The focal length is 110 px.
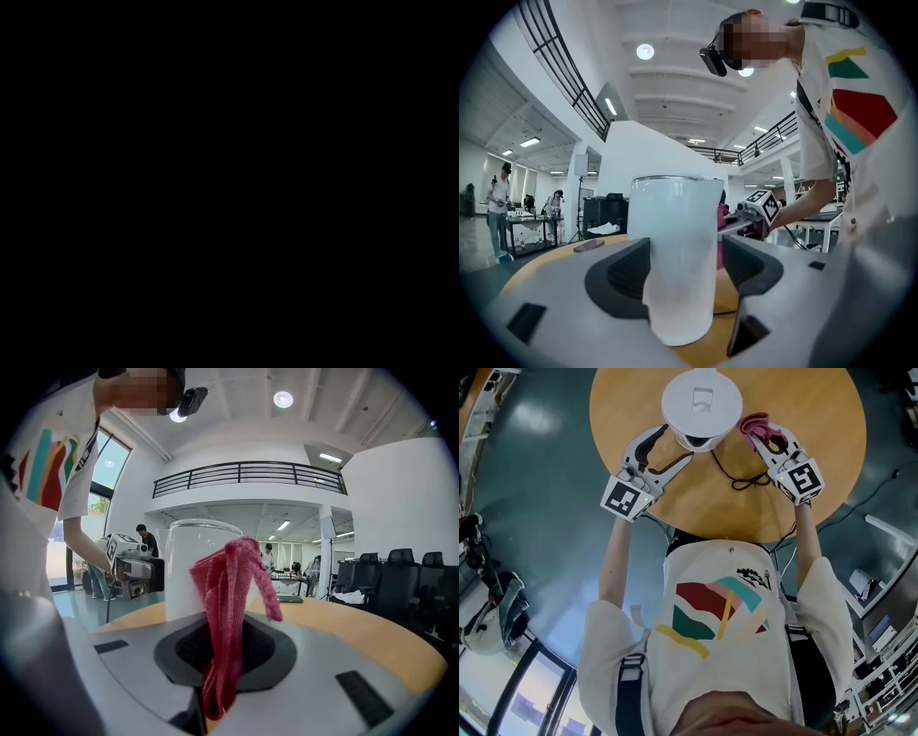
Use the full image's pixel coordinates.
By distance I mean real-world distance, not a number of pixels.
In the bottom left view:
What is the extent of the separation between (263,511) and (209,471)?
6.827 feet

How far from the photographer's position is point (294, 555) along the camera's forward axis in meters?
6.409

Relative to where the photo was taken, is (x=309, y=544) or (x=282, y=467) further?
(x=309, y=544)

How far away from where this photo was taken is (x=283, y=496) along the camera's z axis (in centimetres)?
219.3

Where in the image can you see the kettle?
[186,570]

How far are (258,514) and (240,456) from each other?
6.492 ft

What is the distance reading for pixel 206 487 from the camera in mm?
2591

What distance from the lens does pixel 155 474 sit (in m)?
3.122

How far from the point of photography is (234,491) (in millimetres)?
2439

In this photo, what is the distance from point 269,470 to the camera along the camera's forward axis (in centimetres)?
240.1

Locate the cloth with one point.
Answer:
(229, 606)

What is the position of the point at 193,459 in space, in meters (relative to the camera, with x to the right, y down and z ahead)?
(-1.190, -3.446, 2.943)

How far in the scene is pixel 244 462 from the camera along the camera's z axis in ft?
8.133

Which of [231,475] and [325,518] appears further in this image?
[231,475]

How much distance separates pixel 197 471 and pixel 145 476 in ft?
6.501

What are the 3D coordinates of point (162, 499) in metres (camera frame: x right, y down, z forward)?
(-2.069, -1.842, 2.936)

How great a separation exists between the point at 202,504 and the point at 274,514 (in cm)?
250.1

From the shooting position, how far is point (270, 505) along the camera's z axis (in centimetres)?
293.9

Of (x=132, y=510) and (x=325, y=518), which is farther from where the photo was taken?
(x=132, y=510)
